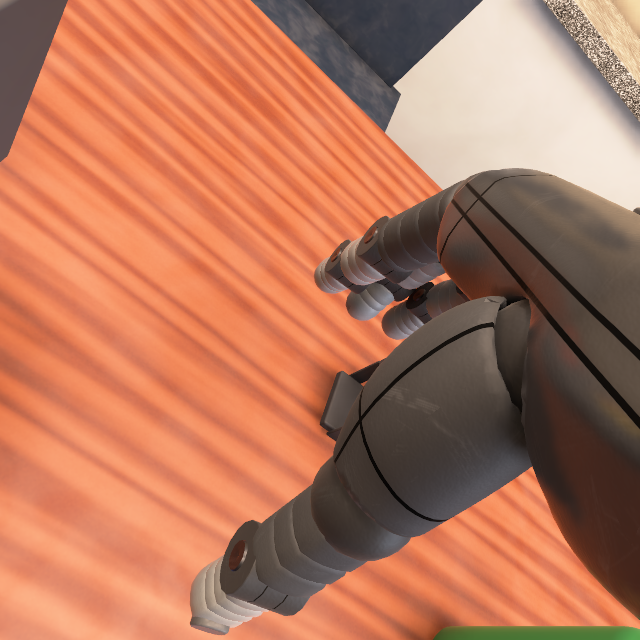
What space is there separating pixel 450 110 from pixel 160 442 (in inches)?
61.20

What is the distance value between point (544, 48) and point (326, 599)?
1.516m

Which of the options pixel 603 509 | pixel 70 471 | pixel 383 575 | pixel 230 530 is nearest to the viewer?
pixel 603 509

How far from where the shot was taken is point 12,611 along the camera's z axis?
0.264 meters

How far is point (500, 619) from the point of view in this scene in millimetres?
456

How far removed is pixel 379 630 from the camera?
1.255ft

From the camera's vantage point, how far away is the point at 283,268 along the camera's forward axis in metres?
0.456

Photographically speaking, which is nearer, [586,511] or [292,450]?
[586,511]

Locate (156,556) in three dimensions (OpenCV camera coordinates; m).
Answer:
(-0.090, 0.130, 0.312)

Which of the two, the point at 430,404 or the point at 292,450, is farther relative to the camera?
the point at 292,450

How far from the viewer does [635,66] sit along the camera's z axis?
148.1cm

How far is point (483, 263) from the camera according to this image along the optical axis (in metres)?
0.091

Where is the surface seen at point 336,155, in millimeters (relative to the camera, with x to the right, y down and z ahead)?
(16, -162, 560)

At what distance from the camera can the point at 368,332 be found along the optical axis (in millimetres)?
490

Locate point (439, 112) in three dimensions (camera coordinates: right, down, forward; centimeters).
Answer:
(35.0, -60.7, 166.7)

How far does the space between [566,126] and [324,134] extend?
4.217 feet

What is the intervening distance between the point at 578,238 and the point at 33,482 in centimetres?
29.4

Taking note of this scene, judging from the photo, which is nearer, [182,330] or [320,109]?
[182,330]

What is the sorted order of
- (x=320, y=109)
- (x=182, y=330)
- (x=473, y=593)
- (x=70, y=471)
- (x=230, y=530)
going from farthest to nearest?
(x=320, y=109) > (x=473, y=593) > (x=182, y=330) > (x=230, y=530) > (x=70, y=471)

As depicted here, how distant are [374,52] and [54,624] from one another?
1220mm

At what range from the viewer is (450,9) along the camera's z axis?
3.679 feet

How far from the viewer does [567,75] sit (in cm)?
149.3

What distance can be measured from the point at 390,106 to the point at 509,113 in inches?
21.37
